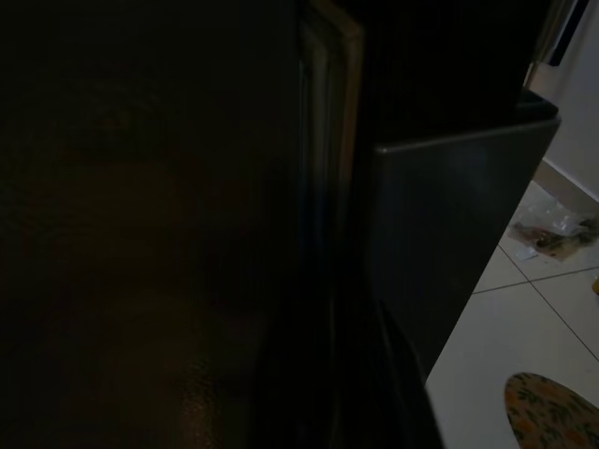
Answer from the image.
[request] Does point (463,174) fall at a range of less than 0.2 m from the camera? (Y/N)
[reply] Y
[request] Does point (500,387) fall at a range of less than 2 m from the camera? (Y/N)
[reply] Y
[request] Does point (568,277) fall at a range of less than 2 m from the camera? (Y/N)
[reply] Y
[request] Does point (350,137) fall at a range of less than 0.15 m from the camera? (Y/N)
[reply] Y
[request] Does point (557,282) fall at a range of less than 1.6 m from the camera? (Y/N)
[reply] Y
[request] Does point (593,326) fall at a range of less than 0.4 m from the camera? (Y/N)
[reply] N
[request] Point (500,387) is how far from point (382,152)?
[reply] 0.798 m
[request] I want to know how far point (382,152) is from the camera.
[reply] 0.070 m
